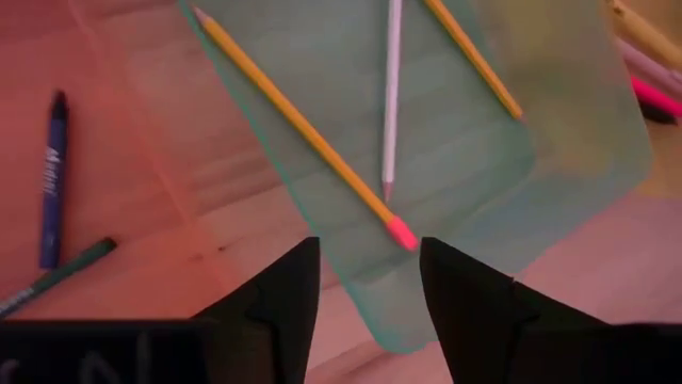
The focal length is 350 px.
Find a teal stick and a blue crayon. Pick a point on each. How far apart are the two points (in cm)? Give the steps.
Teal stick: pixel (102, 246), depth ≈ 17.5 cm
Blue crayon: pixel (55, 150), depth ≈ 16.9 cm
Difference in the image plane ≈ 5.2 cm
Depth difference = 17.5 − 16.9 = 0.6 cm
Distance = √(difference in the image plane² + depth difference²) = √(5.2² + 0.6²) = 5.2 cm
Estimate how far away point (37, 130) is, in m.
0.168
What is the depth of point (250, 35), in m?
0.192
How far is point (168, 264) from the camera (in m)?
0.187
